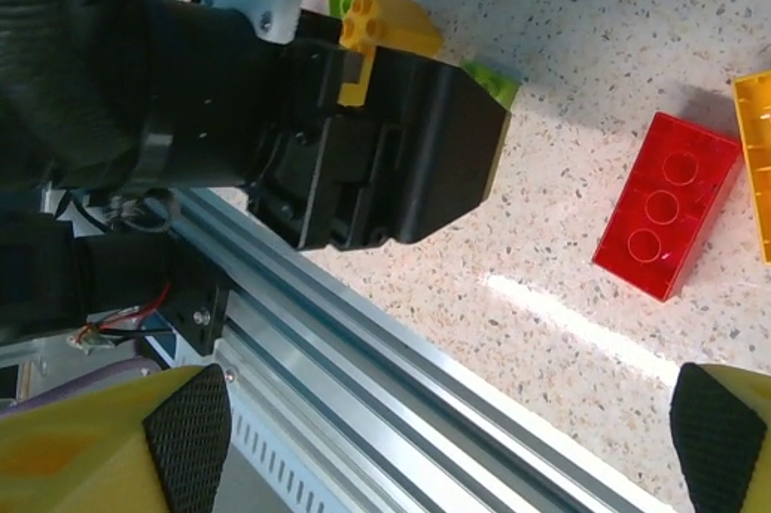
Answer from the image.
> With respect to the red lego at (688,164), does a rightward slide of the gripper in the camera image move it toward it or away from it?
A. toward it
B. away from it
A. toward it
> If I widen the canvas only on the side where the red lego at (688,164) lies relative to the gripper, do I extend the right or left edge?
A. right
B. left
A. right
